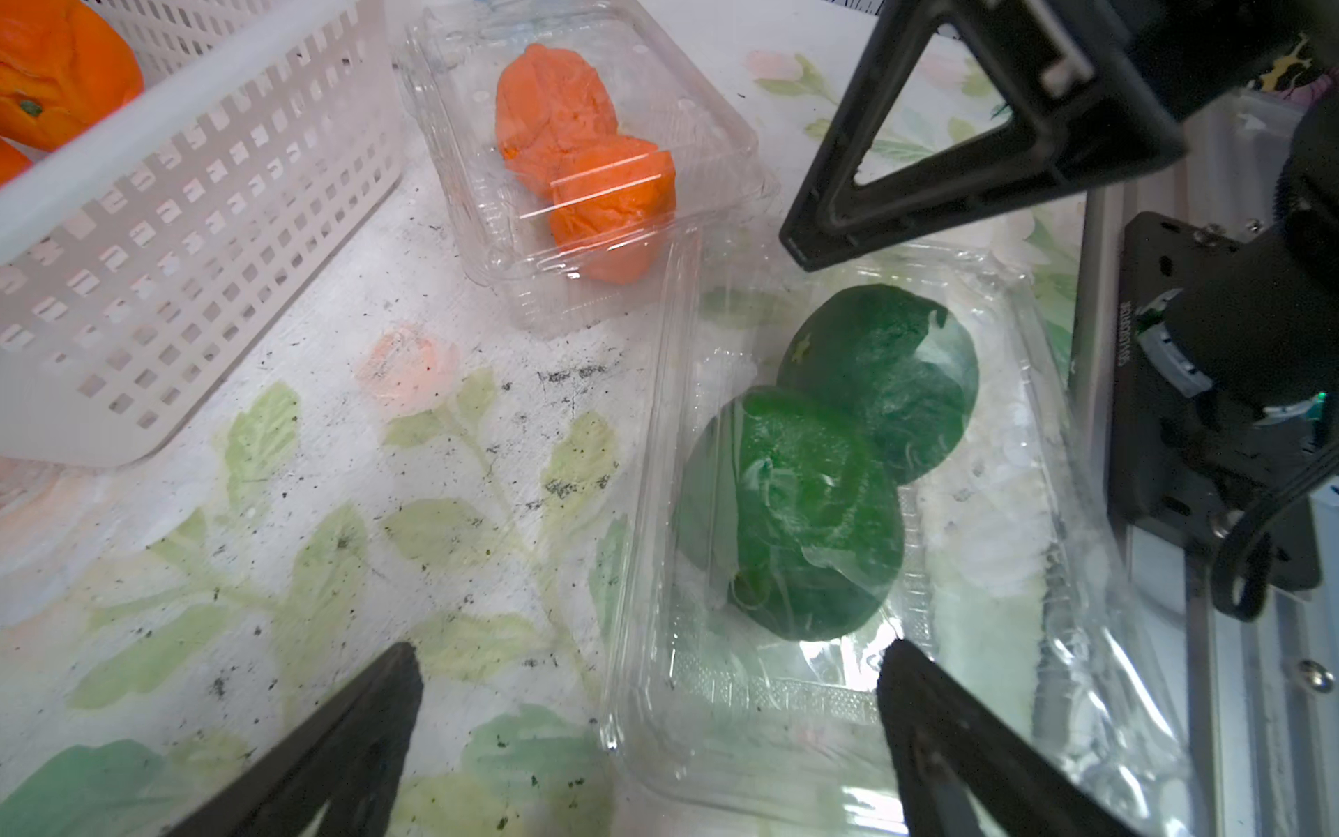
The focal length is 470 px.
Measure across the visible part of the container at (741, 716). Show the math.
Actual span: about 19.2 cm
Edges: (638, 510), (1118, 567)
Apparent span = sqrt((1118 - 638)^2 + (567 - 510)^2) = 483 px
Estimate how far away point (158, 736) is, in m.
0.147
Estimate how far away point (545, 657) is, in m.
0.162
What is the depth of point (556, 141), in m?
0.229
